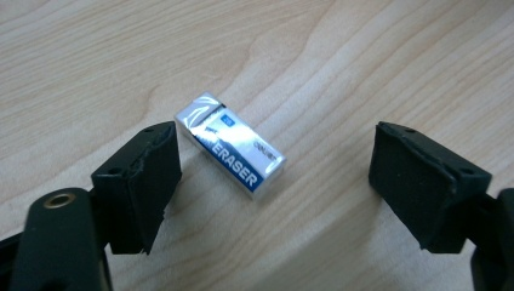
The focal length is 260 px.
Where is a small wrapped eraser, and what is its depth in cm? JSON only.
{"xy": [232, 152], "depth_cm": 9.3}
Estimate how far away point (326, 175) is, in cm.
10.2
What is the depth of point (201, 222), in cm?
9.4
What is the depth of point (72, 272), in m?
0.045
